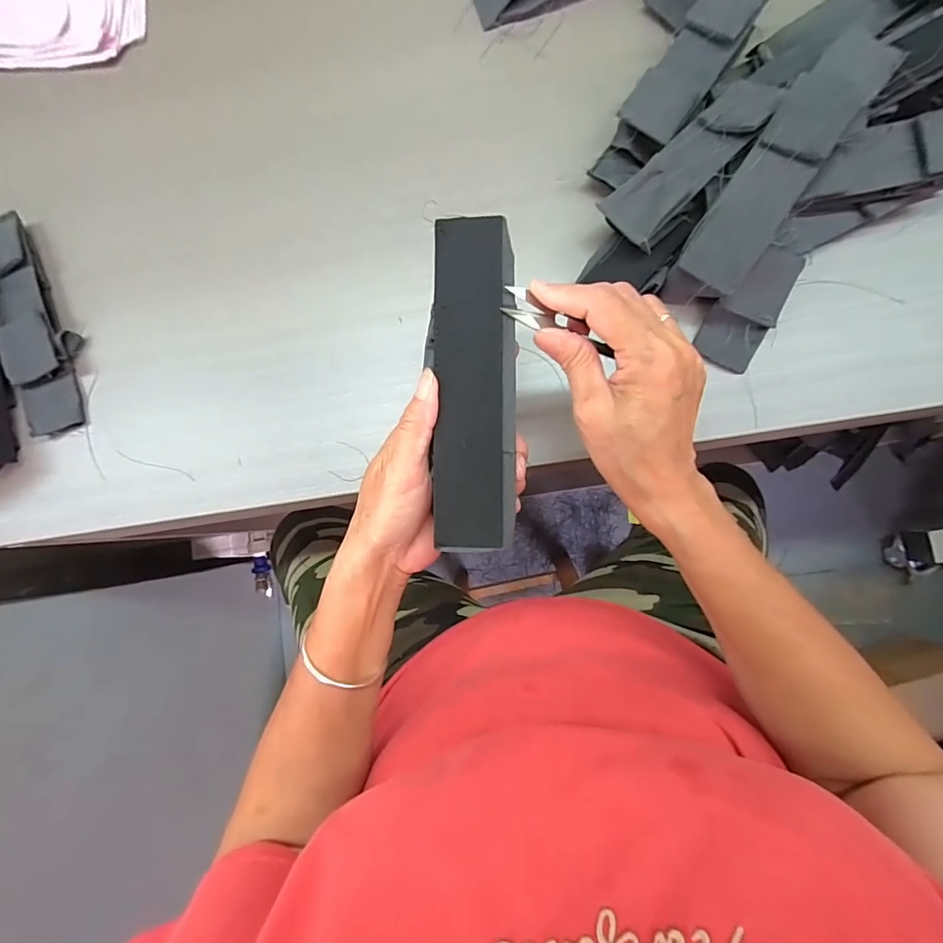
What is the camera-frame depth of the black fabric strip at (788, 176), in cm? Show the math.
Edges: (874, 37), (698, 279)
Real size across the line of sight ≈ 20.7 cm
Size in pixels = √((874 − 698)² + (279 − 37)²) = 299 px
Focal length ≈ 470 px
Distance from the camera = focal length × real size ÷ size in pixels = 470 × 20.7 ÷ 299 = 32.5 cm
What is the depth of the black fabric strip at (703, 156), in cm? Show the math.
Edges: (619, 232), (767, 85)
Real size across the line of sight ≈ 15.2 cm
Size in pixels = √((767 − 619)² + (232 − 85)²) = 209 px
Distance from the camera = focal length × real size ÷ size in pixels = 470 × 15.2 ÷ 209 = 34.2 cm
